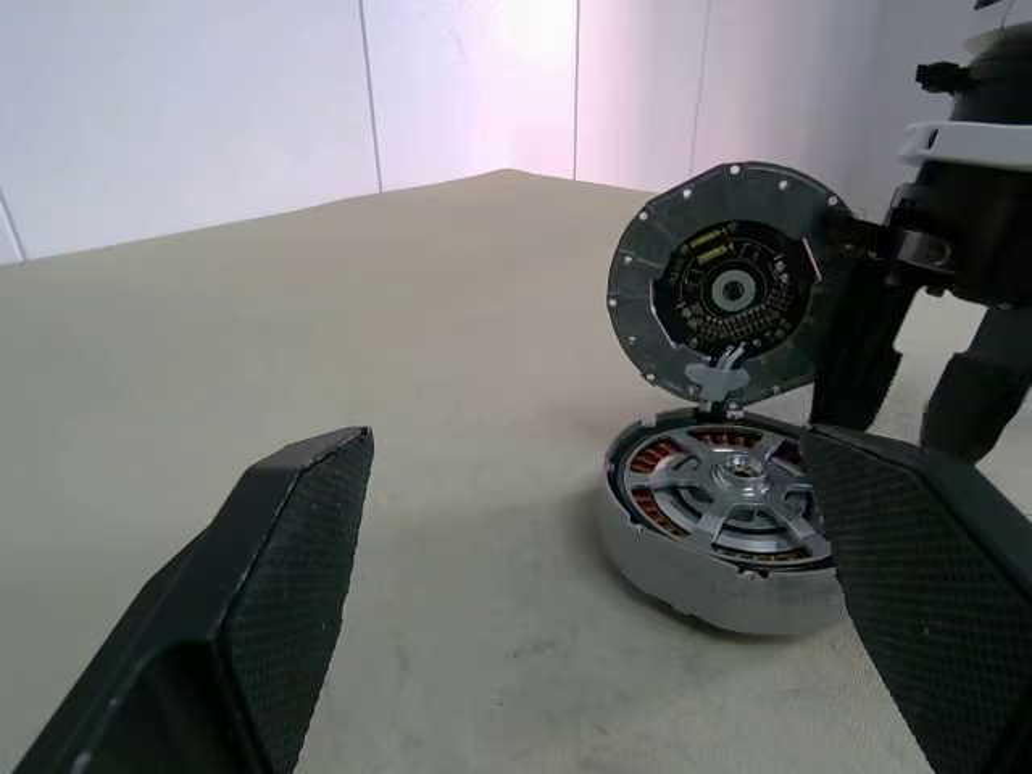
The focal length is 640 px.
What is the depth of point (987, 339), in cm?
18.9
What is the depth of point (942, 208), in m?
0.17
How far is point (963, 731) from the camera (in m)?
0.07
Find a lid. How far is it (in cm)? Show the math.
Pixel: (721, 278)
Edge pixels: (698, 402), (746, 163)
Size in pixels = √((746 − 698)² + (402 − 163)²) = 244 px
Actual size ≈ 8.0 cm
Depth = focal length × actual size / size in pixels = 640 × 8.0 / 244 = 21.0 cm
